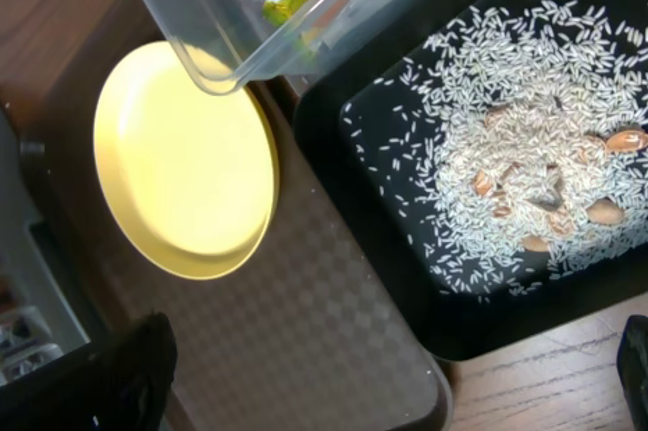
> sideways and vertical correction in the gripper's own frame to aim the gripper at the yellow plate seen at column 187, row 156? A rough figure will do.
167 mm left; 57 mm down
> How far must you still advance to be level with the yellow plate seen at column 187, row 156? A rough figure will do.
269 mm
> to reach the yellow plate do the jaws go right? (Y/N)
N
